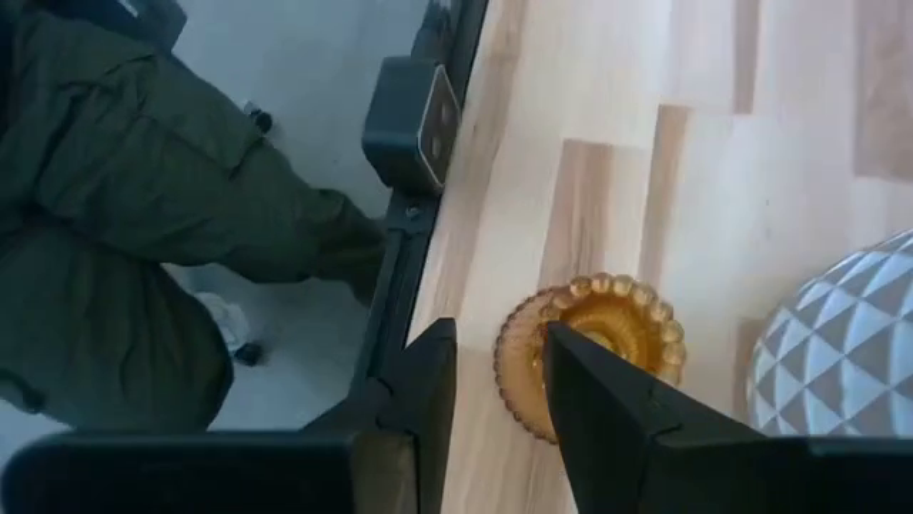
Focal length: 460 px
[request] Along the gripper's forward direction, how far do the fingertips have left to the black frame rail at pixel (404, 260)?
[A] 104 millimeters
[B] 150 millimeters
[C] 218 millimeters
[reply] [A]
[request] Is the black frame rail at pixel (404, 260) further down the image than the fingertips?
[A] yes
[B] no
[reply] [B]
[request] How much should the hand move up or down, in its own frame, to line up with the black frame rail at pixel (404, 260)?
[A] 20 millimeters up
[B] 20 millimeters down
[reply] [B]
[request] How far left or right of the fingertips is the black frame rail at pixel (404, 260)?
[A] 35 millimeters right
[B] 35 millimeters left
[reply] [B]
